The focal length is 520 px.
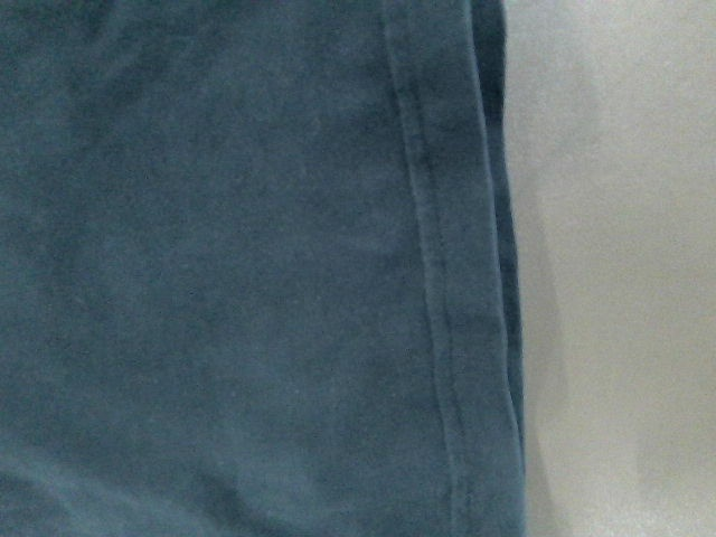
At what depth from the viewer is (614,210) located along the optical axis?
14.5 centimetres

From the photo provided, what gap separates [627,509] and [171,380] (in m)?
0.142

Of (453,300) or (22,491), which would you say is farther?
(22,491)

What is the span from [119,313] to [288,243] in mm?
58

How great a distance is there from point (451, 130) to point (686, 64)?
67mm

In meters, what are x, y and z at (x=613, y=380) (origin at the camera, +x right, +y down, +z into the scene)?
(0.074, 0.033, 0.150)

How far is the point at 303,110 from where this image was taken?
14.2 centimetres

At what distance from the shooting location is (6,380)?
0.520 ft

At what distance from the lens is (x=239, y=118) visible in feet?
0.481

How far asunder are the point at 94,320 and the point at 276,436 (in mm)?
66

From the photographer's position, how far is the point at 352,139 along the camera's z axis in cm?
13.9

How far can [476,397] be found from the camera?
0.143m

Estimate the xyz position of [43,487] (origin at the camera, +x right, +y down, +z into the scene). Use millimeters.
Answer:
(-100, 70, 163)

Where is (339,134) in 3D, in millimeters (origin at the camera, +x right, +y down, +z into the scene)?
(-5, -36, 139)

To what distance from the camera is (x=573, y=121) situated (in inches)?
5.67

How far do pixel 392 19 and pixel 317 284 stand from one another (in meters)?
0.074

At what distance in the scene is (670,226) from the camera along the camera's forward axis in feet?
0.473

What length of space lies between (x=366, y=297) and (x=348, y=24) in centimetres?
7.3

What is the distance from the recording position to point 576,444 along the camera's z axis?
15.3 centimetres
